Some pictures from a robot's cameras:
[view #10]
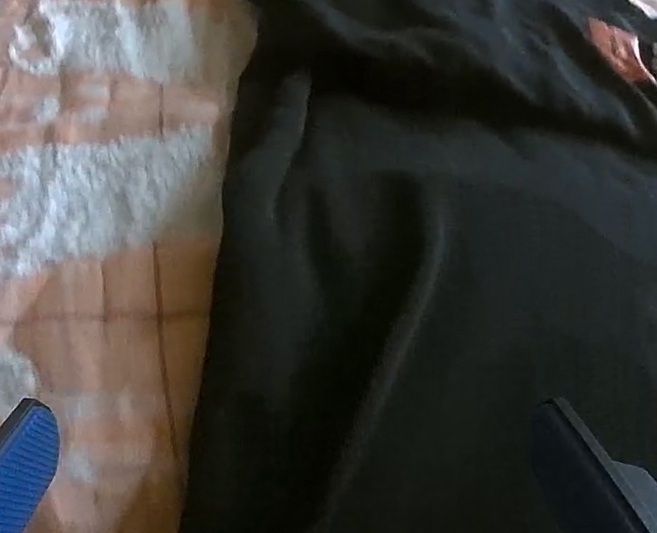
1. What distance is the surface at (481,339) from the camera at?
178 mm
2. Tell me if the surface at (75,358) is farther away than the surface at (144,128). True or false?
False
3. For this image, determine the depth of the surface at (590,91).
275 mm
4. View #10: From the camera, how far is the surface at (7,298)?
166 mm
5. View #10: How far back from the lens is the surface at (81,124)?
220 mm
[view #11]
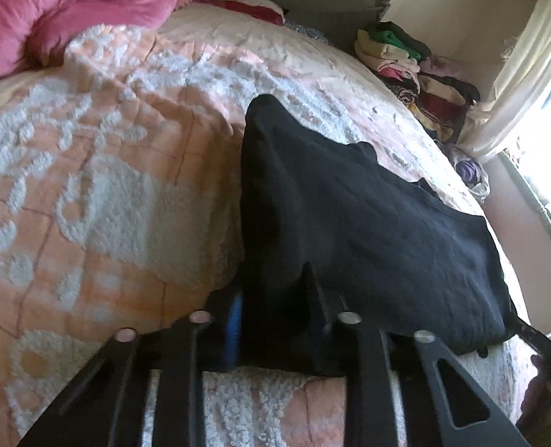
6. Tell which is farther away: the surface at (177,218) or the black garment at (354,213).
The black garment at (354,213)
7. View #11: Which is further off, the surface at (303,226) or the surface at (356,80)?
The surface at (356,80)
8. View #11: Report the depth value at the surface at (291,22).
1272 mm
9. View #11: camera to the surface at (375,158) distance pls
279 mm
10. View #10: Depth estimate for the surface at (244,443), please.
149 mm
